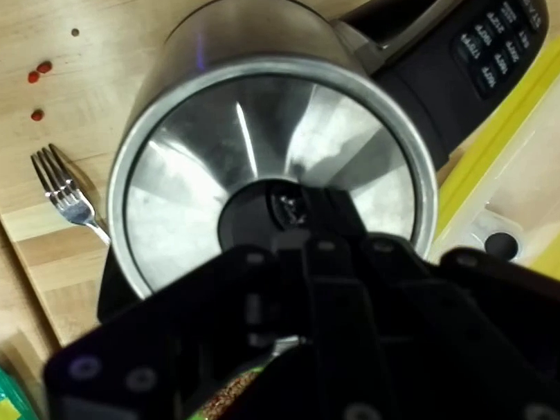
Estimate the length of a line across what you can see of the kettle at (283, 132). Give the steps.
Physical size ≈ 14.4 cm
Edge pixels: (112, 168), (513, 86)
Apparent size = √((513 - 112)² + (168 - 86)²) = 409 px
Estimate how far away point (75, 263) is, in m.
0.43
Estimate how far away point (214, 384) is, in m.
0.11
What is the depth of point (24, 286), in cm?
44.3
